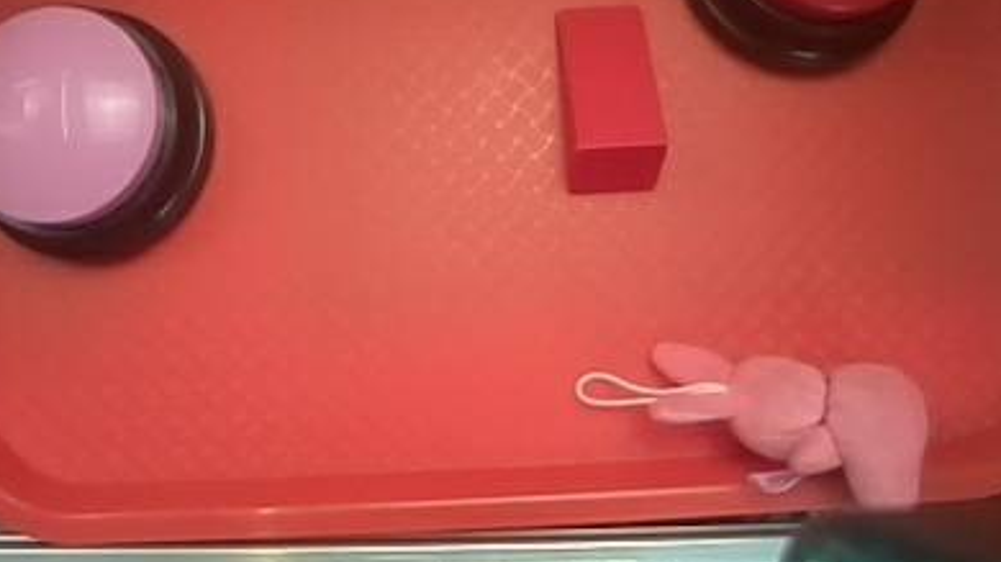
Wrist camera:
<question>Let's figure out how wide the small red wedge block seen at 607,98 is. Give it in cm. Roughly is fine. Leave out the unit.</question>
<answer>3</answer>
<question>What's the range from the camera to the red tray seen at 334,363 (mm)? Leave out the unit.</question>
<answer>291</answer>
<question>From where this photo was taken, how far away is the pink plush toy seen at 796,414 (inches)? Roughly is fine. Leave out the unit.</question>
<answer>10</answer>
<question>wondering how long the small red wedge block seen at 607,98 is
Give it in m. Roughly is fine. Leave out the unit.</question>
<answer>0.06</answer>
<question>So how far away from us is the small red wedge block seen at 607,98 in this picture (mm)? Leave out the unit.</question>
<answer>278</answer>
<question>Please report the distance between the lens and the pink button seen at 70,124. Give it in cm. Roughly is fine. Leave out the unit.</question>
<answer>26</answer>
